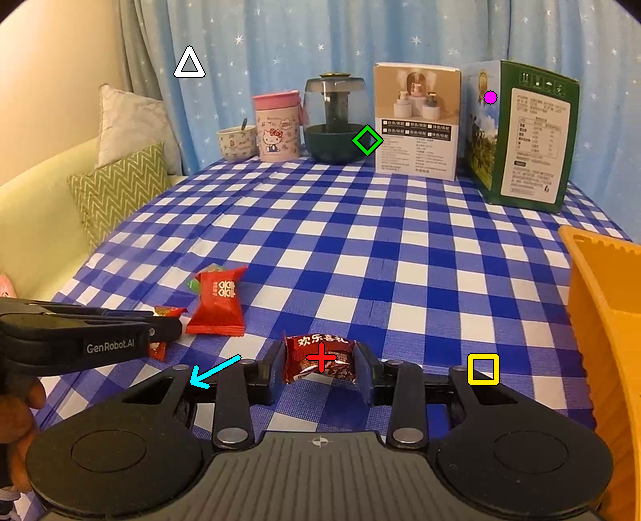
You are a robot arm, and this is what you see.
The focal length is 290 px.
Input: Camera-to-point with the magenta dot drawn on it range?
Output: 296 mm
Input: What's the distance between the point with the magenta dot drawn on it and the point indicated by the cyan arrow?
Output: 432 mm
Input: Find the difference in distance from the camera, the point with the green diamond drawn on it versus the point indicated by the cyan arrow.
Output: 413 mm
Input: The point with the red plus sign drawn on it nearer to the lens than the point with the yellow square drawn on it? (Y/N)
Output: Y
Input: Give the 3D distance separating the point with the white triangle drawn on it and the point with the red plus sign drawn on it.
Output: 1231 mm
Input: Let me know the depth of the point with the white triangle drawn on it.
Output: 854 mm
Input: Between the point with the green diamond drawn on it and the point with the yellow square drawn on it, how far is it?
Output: 445 mm
